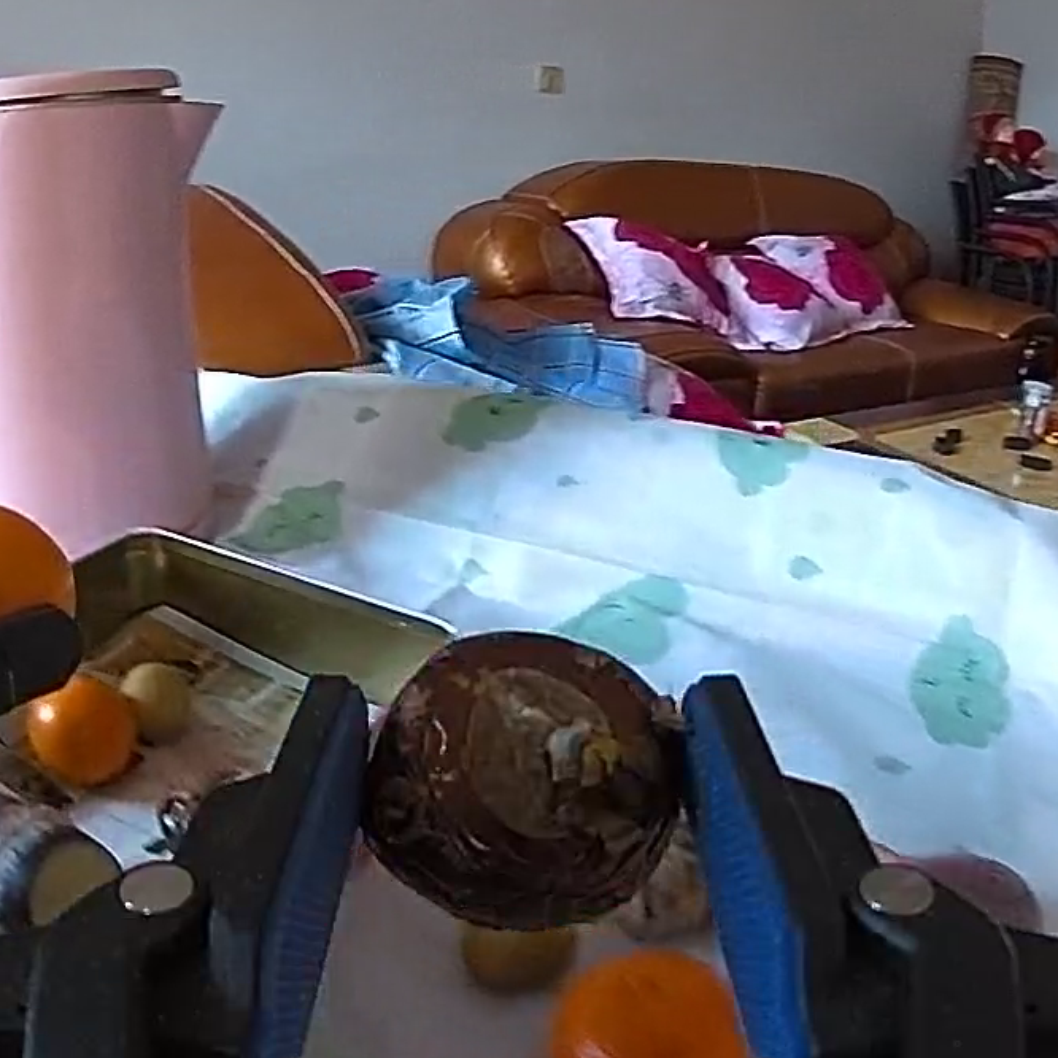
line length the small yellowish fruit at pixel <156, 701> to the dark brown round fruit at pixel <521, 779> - 0.24 m
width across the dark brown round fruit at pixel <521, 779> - 0.04 m
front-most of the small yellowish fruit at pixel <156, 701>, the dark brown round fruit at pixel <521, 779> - the dark brown round fruit
